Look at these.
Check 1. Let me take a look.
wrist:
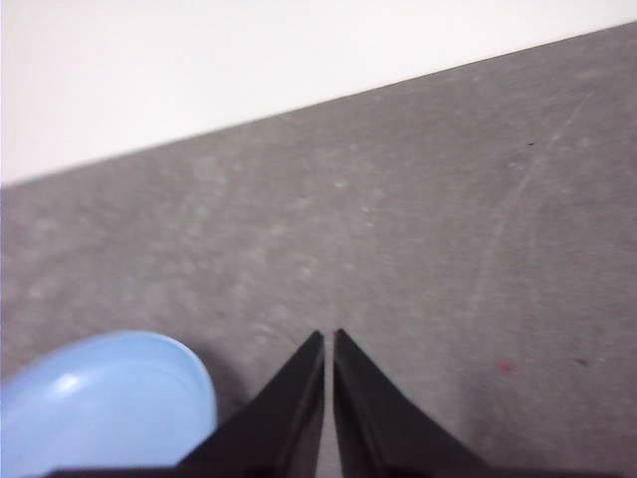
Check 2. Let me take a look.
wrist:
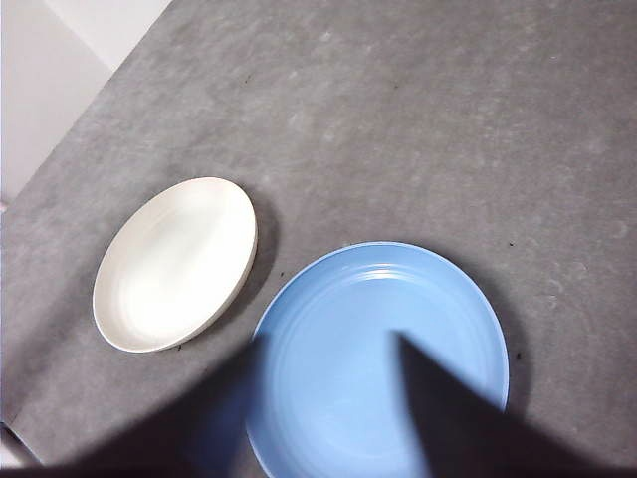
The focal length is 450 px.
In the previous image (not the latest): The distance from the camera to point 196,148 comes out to 68 centimeters.
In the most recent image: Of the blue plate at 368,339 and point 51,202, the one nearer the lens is the blue plate at 368,339.
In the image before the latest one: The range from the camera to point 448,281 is 31 centimeters.
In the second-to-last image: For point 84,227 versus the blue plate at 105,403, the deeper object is point 84,227.
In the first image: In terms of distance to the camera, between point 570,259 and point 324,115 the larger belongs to point 324,115.
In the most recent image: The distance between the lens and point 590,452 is 27 centimeters.
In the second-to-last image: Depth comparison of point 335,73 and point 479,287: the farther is point 335,73.
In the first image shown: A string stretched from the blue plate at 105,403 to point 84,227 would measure 32 centimeters.
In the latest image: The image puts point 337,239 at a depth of 42 centimeters.
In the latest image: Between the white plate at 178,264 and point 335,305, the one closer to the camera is point 335,305.
